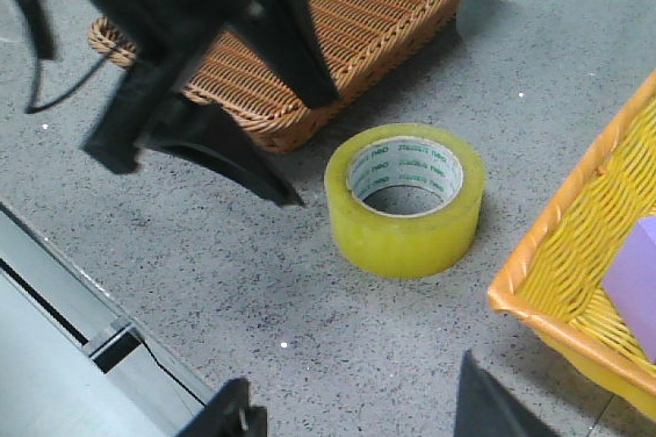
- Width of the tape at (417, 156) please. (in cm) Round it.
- It measures about 10 centimetres.
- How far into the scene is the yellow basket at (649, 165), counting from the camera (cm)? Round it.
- 41 centimetres, roughly.
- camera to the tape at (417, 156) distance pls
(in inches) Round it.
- I'd estimate 17 inches.
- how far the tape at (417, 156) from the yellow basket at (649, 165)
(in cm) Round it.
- My estimate is 17 centimetres.
